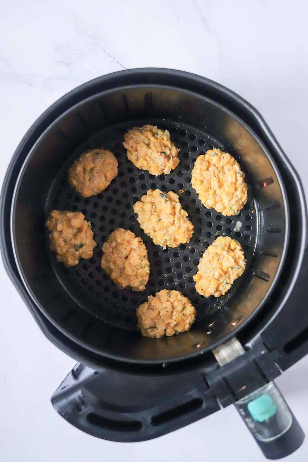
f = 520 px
From the camera's point of view, is the corn fritter batter near x=220, y=182 more than 0.2m away? (Y/N)
Y
From the camera's point of view, is the black plastic handle near x=271, y=422 more than 0.6m away? (Y/N)
N
From the camera's point of view, is the air fryer basket near x=112, y=211 more than 0.7m away? (Y/N)
N
From the camera's point of view, is the perforated basket base more than 0.31m away? (Y/N)
Y
From the camera's point of view, is the teal button more than 0.73m away? (Y/N)
N
From the camera's point of view, is the spot at x=121, y=135 more than 0.31m away? (Y/N)
Y
